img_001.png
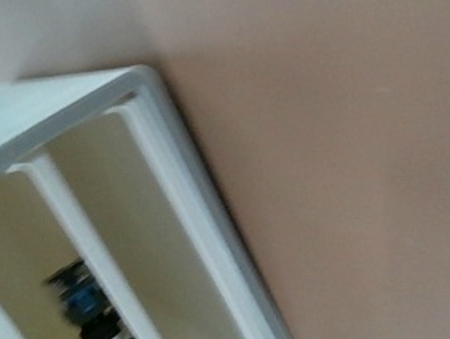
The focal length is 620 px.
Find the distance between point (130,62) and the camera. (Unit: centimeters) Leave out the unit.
44

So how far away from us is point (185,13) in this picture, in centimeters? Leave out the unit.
34

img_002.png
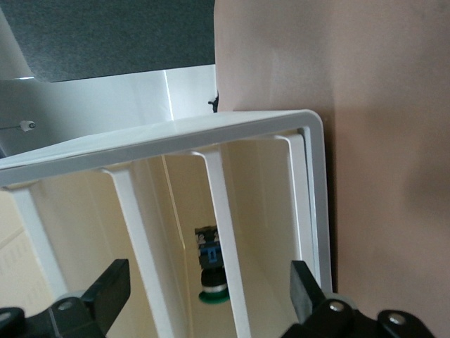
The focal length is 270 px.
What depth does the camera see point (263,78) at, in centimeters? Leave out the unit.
34

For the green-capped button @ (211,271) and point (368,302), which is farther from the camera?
green-capped button @ (211,271)

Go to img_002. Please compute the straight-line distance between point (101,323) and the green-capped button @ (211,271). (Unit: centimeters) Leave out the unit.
18

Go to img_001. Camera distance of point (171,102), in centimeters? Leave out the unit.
42

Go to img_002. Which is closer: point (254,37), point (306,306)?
point (306,306)

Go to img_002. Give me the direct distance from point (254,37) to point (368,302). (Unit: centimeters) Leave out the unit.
31

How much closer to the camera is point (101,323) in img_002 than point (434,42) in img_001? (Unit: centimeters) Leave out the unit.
10

